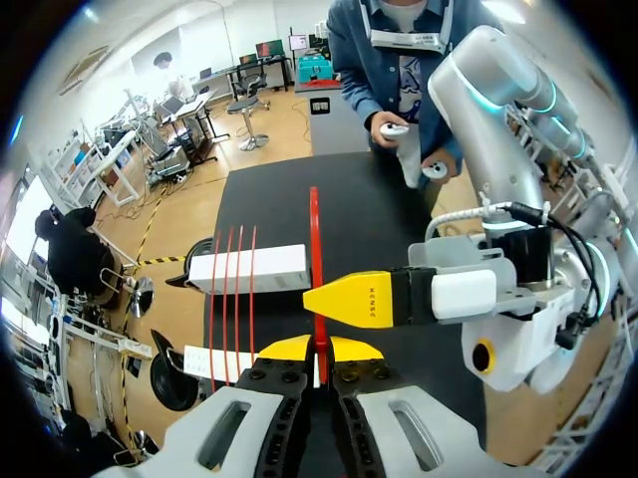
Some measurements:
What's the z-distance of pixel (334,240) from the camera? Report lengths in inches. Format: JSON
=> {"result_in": 22.7}
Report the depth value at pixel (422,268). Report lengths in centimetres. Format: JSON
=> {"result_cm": 9.1}
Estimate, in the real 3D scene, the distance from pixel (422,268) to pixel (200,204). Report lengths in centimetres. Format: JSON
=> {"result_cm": 216.3}
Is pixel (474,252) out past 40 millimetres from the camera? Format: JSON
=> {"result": true}
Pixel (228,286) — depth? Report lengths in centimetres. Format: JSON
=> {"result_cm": 44.8}
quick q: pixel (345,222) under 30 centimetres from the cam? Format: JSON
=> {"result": false}
